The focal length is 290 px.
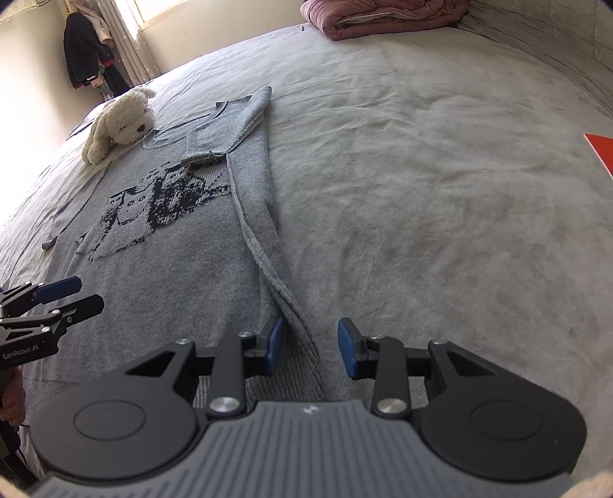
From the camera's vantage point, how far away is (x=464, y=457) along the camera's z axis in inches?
1.43

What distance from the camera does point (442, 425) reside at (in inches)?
1.80

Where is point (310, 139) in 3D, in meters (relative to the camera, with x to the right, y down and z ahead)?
(0.002, -0.134, 0.315)

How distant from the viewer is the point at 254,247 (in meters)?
0.21

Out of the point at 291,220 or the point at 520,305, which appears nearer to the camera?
the point at 520,305

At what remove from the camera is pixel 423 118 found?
0.976 feet

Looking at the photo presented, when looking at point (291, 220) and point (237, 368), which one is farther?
point (291, 220)

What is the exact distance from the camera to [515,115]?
26.6 centimetres

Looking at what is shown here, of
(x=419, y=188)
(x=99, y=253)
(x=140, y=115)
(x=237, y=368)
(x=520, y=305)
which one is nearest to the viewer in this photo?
(x=237, y=368)

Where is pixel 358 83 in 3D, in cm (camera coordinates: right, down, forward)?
(7.9, -27.2, 39.3)

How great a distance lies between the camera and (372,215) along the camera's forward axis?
0.22 metres

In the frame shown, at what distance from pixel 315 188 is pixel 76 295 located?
0.30 metres

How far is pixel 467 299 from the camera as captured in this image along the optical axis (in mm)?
161

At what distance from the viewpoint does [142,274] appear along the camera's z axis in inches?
9.64

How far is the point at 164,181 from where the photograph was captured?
0.34 metres

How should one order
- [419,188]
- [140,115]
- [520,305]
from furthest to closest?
[140,115], [419,188], [520,305]

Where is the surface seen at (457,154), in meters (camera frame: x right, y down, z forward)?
(0.148, -0.099, 0.245)

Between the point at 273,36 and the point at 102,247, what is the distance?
1.12 m

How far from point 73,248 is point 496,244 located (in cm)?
51.4

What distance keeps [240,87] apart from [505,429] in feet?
2.16

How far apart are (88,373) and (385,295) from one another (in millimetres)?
268

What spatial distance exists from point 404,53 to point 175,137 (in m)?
0.49

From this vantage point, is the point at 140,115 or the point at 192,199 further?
the point at 140,115
